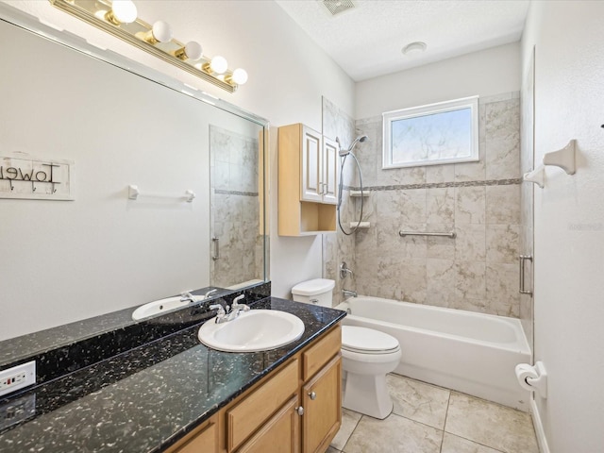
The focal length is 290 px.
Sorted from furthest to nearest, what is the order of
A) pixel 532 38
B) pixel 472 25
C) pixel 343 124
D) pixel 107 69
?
1. pixel 343 124
2. pixel 472 25
3. pixel 532 38
4. pixel 107 69

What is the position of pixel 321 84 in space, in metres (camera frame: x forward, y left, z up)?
(2.68, -0.18, 1.30)

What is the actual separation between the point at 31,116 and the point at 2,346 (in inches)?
28.5

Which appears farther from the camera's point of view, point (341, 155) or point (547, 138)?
point (341, 155)

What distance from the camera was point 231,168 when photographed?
5.74 feet

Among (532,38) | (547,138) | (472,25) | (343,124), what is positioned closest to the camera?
(547,138)

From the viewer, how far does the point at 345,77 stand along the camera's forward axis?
3.14m

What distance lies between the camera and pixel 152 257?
52.5 inches

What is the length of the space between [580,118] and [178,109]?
1632 mm

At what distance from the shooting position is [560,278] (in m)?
1.31

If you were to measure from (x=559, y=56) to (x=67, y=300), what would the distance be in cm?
225

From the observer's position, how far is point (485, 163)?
8.96ft

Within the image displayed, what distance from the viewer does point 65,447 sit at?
2.17 feet

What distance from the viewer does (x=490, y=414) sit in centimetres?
199

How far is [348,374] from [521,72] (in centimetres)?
291

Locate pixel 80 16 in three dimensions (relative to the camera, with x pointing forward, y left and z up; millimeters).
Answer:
(1083, 817, 775)

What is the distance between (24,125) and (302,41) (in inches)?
82.0

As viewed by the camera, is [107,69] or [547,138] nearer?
[107,69]

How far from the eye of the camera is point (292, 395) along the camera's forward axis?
122 cm

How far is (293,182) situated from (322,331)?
1.05 m

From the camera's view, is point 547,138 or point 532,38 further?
point 532,38

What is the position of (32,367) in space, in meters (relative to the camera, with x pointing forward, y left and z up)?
(0.90, 0.83, -0.43)

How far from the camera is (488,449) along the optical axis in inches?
66.5
